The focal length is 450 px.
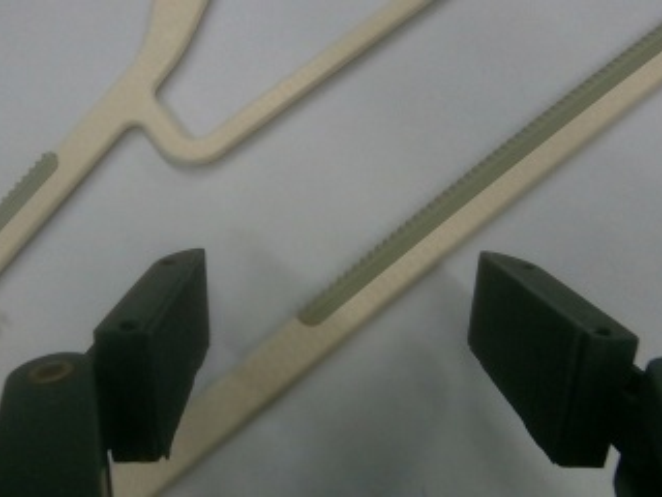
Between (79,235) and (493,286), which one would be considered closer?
(493,286)

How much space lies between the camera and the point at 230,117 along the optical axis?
0.395 feet

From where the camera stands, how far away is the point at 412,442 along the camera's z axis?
0.360 feet

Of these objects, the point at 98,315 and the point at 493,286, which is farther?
the point at 98,315

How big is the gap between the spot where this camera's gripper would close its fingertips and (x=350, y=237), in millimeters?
11

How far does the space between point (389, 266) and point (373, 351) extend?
2.1 centimetres

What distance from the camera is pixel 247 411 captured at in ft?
0.35

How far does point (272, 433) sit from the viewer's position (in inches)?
4.26

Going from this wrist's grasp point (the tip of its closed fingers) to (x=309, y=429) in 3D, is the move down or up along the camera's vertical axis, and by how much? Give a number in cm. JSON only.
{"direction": "down", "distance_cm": 3.7}

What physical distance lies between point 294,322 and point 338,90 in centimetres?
6.4

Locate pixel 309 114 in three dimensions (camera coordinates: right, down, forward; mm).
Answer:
(-6, -36, 122)

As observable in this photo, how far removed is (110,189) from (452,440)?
0.11 metres

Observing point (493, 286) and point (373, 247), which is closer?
point (493, 286)

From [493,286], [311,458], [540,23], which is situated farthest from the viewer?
[540,23]

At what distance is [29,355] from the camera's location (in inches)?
4.25

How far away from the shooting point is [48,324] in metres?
0.11

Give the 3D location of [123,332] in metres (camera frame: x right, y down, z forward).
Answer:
(-0.029, 0.012, 0.061)

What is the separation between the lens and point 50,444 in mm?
46

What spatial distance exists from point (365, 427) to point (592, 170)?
0.09m

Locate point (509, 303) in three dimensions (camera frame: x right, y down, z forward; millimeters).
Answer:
(31, 10, 81)

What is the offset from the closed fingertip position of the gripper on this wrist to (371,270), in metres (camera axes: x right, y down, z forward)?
(0.009, -0.001, 0.001)

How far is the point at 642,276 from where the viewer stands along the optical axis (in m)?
0.12

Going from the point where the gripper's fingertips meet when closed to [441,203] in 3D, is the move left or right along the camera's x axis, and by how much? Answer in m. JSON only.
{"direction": "right", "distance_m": 0.028}

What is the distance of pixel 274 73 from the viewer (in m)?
0.12

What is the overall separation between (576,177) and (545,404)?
0.239 ft

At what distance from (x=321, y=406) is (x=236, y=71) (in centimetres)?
9.2

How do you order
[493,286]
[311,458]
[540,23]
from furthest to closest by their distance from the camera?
[540,23], [311,458], [493,286]
